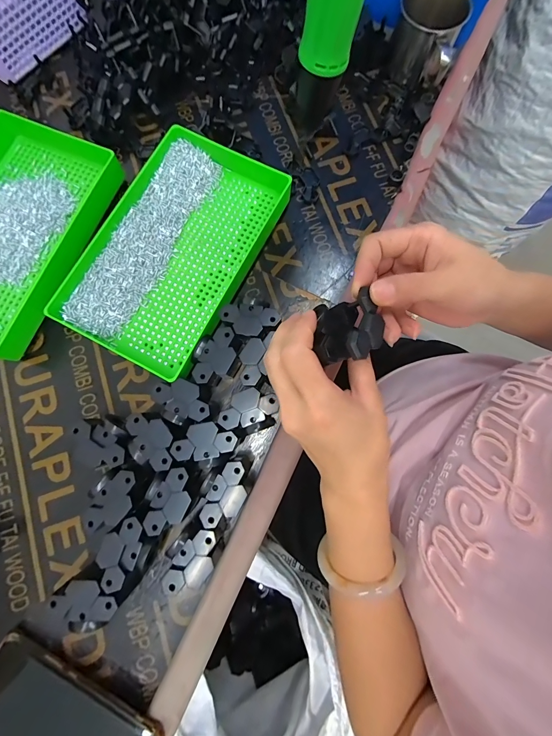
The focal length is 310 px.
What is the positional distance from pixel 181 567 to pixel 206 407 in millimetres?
130

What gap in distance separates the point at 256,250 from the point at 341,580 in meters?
0.317

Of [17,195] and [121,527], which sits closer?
[121,527]

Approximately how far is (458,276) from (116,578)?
35.2 centimetres

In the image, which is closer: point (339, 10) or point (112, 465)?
point (339, 10)

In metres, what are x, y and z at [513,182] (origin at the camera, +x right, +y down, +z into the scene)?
(0.487, -0.384, 0.605)

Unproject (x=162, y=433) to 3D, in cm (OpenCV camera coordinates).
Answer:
(-10.0, 5.6, 28.4)

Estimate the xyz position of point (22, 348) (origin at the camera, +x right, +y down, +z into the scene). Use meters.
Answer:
(-0.260, -0.022, 0.327)

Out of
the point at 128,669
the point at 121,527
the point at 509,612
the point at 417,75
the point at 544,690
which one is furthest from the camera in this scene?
the point at 417,75

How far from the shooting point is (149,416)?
0.292m

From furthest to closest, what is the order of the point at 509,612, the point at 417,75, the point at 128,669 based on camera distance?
the point at 417,75 > the point at 128,669 > the point at 509,612

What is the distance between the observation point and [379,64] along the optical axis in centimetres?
36.4

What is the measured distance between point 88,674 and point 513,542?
35.8cm

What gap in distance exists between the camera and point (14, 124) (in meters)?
0.343

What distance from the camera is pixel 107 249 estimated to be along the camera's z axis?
1.059ft

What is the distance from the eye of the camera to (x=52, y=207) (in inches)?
13.32

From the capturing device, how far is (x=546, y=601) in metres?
0.167

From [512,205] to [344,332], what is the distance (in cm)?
70.5

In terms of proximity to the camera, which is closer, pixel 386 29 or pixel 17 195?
pixel 17 195

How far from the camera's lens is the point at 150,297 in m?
0.330

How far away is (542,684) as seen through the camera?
0.523 ft

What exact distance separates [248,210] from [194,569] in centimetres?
35.1

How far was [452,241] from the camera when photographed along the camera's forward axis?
0.700 ft
